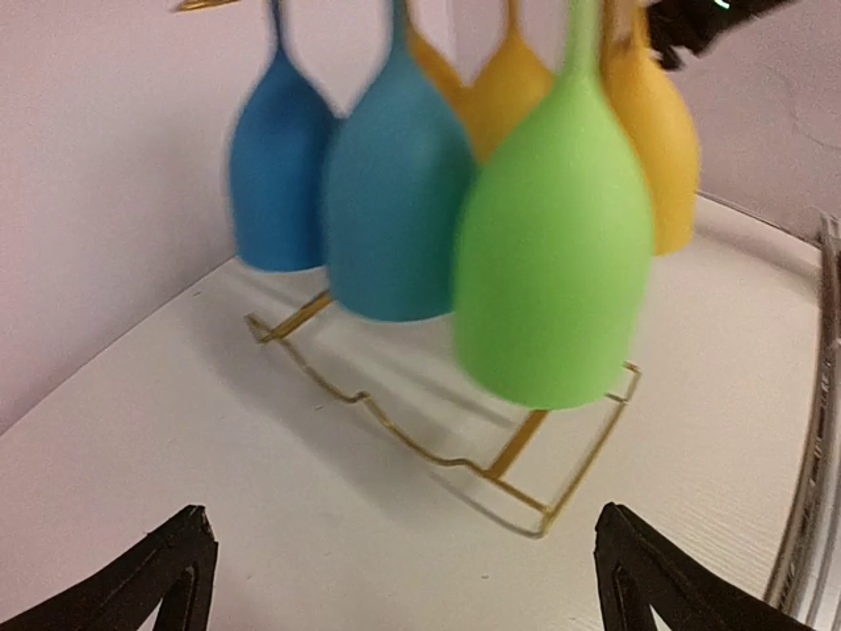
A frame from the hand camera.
Relative to the gripper, is the yellow vase located at <647, 101> on the left? Return a boolean.
false
Please tell me how far I should go up or down in the gripper frame to center on the yellow vase located at <647, 101>.
up 4.0 inches
find the forward offset of the yellow vase located at <647, 101> from the fingertips along the gripper's pointing direction
6.4 inches
